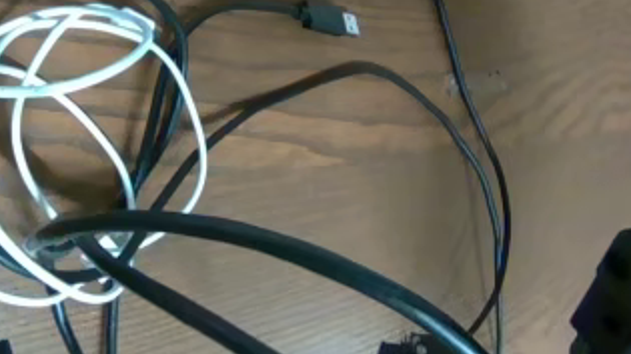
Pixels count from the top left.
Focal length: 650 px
Measured from the camera, pixel (205, 349) sits behind pixel (79, 295) by 7.2 cm.
In camera coordinates, pixel (97, 175) has a depth of 25.9 cm.
Pixel (97, 175) and pixel (507, 281) sit about 39.0 cm from each other.
Seen from the camera, pixel (125, 57) lies at a depth of 24.2 cm.
The distance between the lens and pixel (507, 281) is 55.6 cm.
